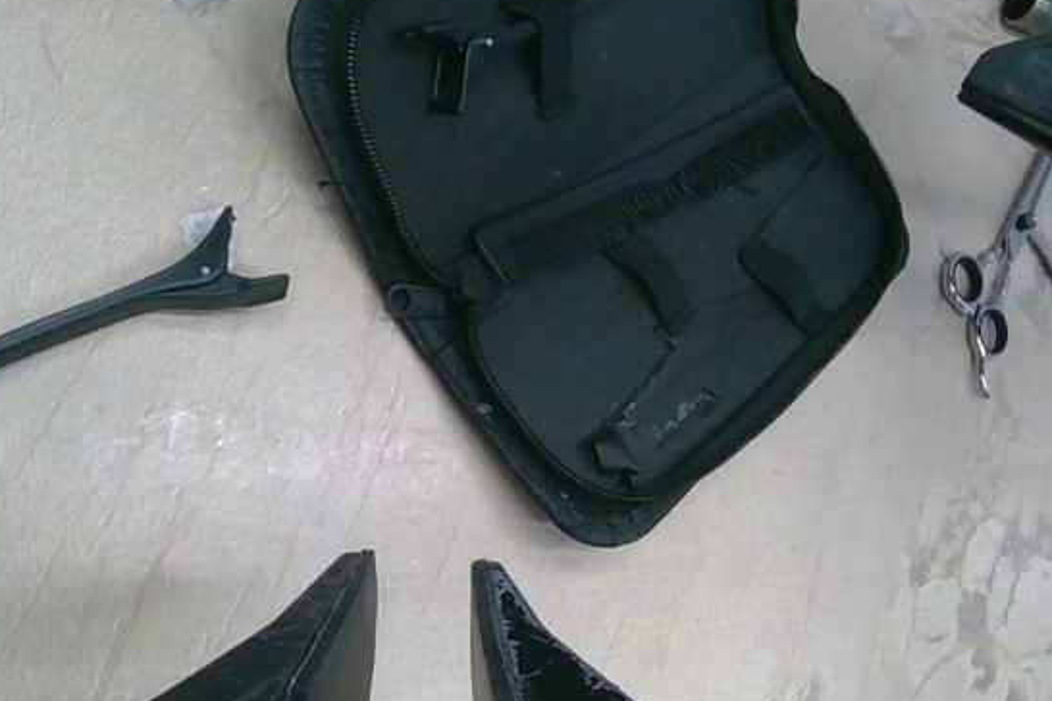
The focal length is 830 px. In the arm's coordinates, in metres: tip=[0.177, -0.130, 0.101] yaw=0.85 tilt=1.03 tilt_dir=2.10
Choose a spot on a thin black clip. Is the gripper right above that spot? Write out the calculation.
Thin black clip: pixel (195, 287)
Spot straight below the gripper: (276, 559)
Error right in the picture ~ -0.027 m
Error up in the picture ~ 0.069 m
Picture right, in the arm's axes = (cos(yaw), sin(yaw)) = (cos(0.85), sin(0.85)) = (0.660, 0.751)
Picture up, in the arm's axes = (-sin(yaw), cos(yaw)) = (-0.751, 0.660)
Move = error right * picture right + error up * picture up = -0.027 * (0.660, 0.751) + 0.069 * (-0.751, 0.660) = (-0.070, 0.025) m
Goal = tip + move = (0.177, -0.130) + (-0.070, 0.025) = (0.107, -0.105) m
Length of the move = sqrt((-0.070)**2 + 0.025**2) = 0.074 m
Lined up (within 0.02 m)? 0.074 >= 0.02, so no
